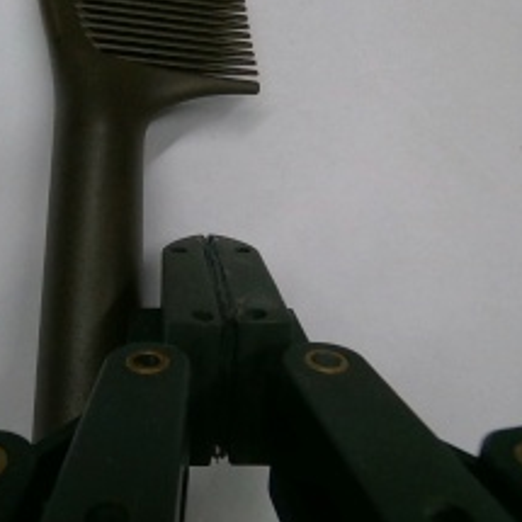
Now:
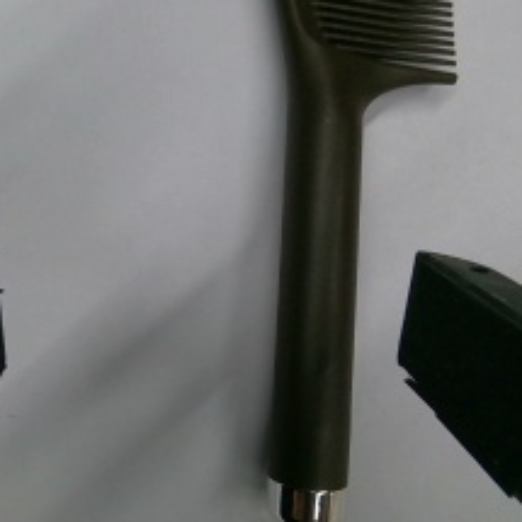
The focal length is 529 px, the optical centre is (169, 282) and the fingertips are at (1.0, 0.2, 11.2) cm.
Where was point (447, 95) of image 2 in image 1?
[254, 116]
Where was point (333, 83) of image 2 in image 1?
[105, 92]
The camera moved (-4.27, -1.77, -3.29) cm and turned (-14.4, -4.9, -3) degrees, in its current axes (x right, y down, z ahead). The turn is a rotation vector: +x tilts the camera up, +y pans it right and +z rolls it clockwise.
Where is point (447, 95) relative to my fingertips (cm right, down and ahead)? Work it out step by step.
Same point in image 1: (254, 116)
Lens distortion: small
Corrected for the turn = (254, 116) rotated by (14.4, 4.9, 3) degrees = (329, -45)
Parallax in y = -45 - 95 = -140 px
Pixels from centre = -45 - 282 = -327 px
Depth = (focal length * move down - pixels from centre * move ahead) / parallax = (529 * (-1.77) - (-327) * (-3.29)) / (-140) = (-936.33 - 1075.83) / (-140) = -2012.16 / (-140) = 14.4 cm
Right of the camera = (x - centre x) * depth / focal length = (447 - 169) * 14.4 / 529 = 7.6 cm
Down from the camera = (y - centre y) * depth / focal length = (95 - 282) * 14.4 / 529 = -5.1 cm
Offset = (right, down, depth) - fingertips = (7.6, -5.1, 14.4) - (1.0, 0.2, 11.2) = (6.6, -5.3, 3.2) cm
Between the fingers? no
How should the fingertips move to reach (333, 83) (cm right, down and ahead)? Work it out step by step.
Same point in image 1: (105, 92)
Lens distortion: small
Corrected for the turn = (105, 92) rotated by (14.4, 4.9, 3) degrees = (160, -77)
Parallax in x = 160 - 333 = -173 px
Pixels from centre = 160 - 169 = -9 px
Depth = (focal length * move right - pixels from centre * move ahead) / parallax = (529 * (-4.27) - (-9) * (-3.29)) / (-173) = (-2258.83 - 29.61) / (-173) = -2288.44 / (-173) = 13.2 cm
Right of the camera = (x - centre x) * depth / focal length = (333 - 169) * 13.2 / 529 = 4.1 cm
Down from the camera = (y - centre y) * depth / focal length = (83 - 282) * 13.2 / 529 = -5.0 cm
Offset = (right, down, depth) - fingertips = (4.1, -5.0, 13.2) - (1.0, 0.2, 11.2) = (3.1, -5.2, 2.0) cm
Between the fingers? no
